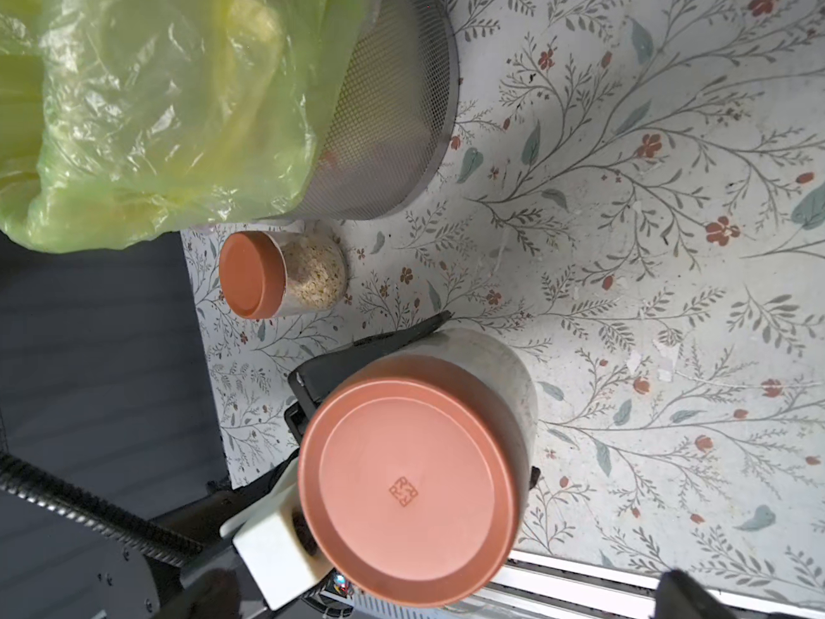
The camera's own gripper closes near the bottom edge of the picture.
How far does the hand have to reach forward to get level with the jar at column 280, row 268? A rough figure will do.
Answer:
~14in
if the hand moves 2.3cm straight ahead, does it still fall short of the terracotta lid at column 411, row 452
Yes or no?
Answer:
yes
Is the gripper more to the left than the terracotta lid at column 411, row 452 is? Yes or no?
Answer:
no
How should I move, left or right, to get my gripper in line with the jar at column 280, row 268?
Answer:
left
